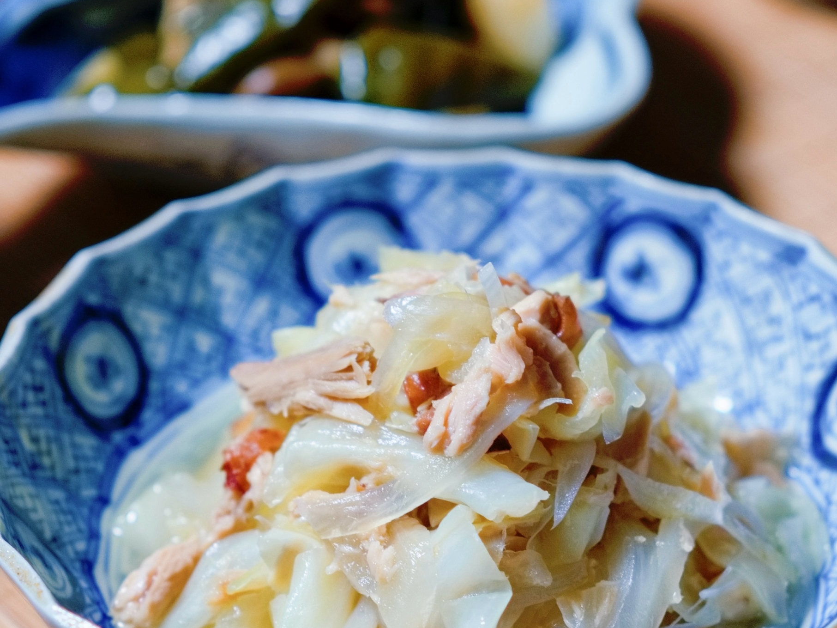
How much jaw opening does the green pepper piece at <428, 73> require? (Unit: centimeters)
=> 1.9 cm
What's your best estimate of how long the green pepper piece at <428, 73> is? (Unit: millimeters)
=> 49 mm
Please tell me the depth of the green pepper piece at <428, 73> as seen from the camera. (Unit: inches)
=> 14.3 in
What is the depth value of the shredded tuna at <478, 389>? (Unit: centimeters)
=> 20.6 cm
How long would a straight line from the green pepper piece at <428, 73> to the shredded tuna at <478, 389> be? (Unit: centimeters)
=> 17.8 cm
